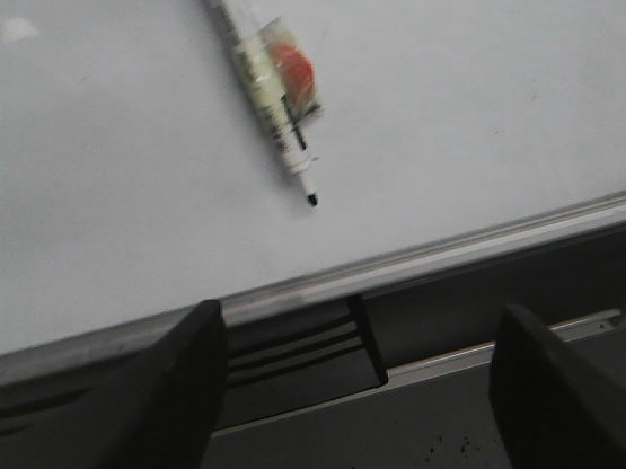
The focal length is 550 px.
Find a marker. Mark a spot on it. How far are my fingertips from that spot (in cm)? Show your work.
Where the fingertips would meet: at (359, 341), depth ≈ 11.6 cm
Marker: at (254, 64), depth ≈ 23.5 cm
Forward = object depth - fingertip depth = 23.5 - 11.6 = 11.9 cm
Right of the fingertips ≈ -4.5 cm
Down from the fingertips ≈ -8.3 cm
Total distance = sqrt(forward^2 + right^2 + down^2) = sqrt(11.9^2 + (-4.5)^2 + (-8.3)^2) = 15.2 cm
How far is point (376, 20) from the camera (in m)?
0.256
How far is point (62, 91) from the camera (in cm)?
25.0
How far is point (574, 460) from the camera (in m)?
0.079
